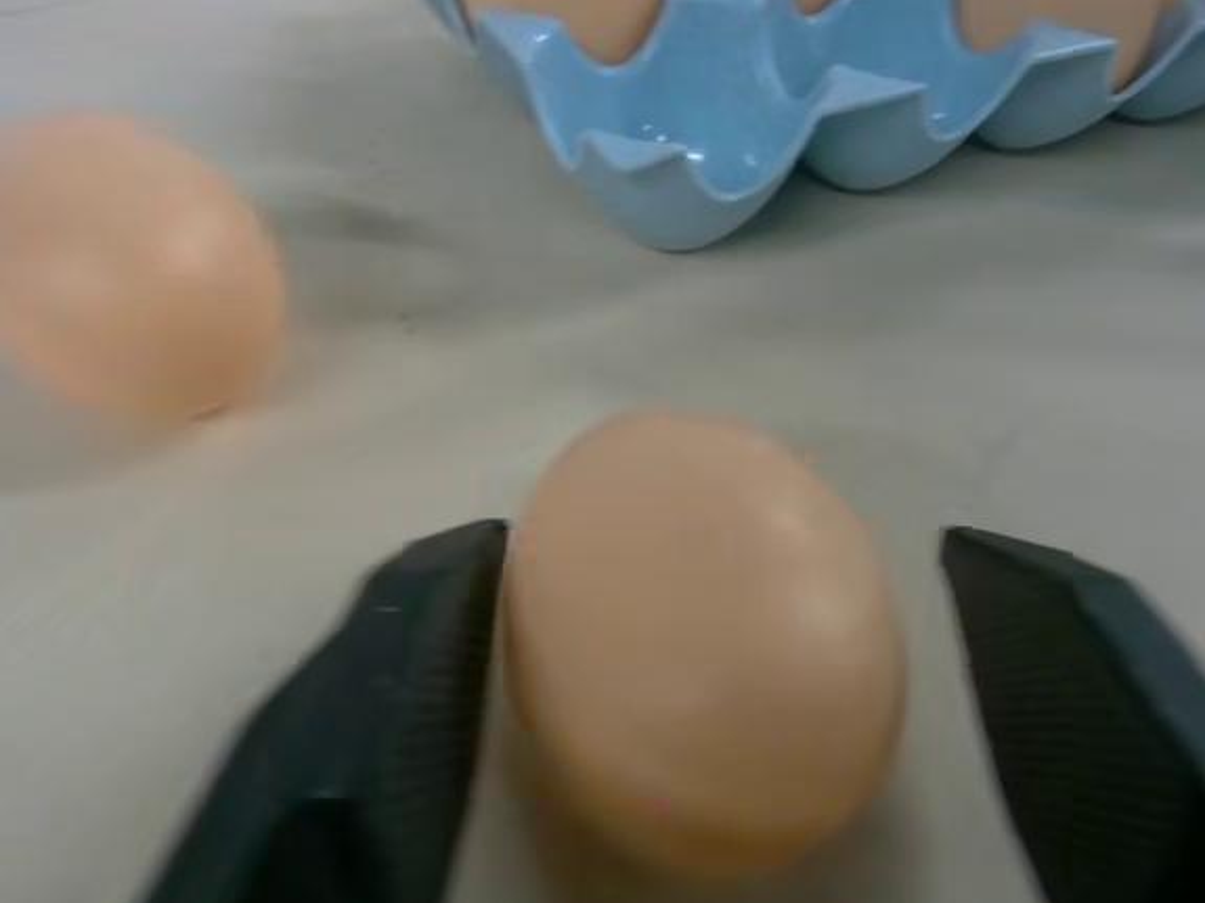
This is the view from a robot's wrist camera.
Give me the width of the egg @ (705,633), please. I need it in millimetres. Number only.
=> 41
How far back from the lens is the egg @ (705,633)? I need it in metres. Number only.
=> 0.076
